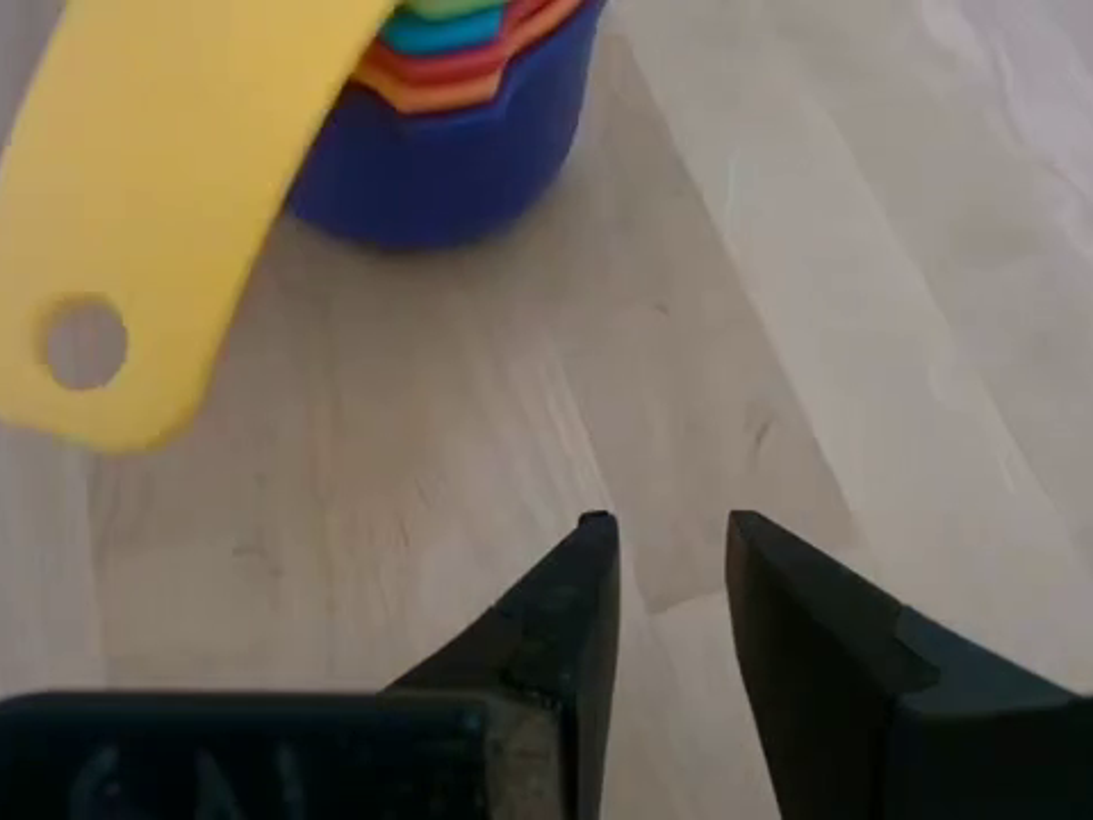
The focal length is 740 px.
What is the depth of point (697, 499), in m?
0.146
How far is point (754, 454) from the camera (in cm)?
15.2
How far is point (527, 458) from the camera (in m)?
0.146
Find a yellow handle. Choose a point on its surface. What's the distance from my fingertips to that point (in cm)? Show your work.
Where the fingertips would meet: at (669, 541), depth ≈ 10.9 cm
Yellow handle: at (181, 94), depth ≈ 8.7 cm
Ahead = object depth - fingertip depth = 8.7 - 10.9 = -2.2 cm
Right of the fingertips ≈ -6.0 cm
Down from the fingertips ≈ -5.7 cm
Distance = √(ahead² + right² + down²) = √((-2.2)² + (-6.0)² + (-5.7)²) = 8.6 cm
